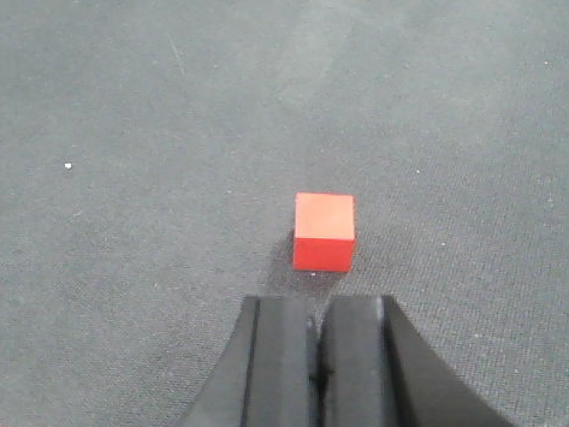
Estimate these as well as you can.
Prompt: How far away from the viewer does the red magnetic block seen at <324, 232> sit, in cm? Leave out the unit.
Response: 34.5

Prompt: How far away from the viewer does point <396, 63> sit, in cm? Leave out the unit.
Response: 50.6

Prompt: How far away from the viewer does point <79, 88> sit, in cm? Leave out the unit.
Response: 47.9

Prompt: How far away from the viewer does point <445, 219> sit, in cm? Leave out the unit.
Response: 39.7

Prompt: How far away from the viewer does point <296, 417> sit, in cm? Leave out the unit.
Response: 8.7

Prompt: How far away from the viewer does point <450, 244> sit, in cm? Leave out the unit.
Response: 38.3

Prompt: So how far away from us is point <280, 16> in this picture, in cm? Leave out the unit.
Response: 55.0

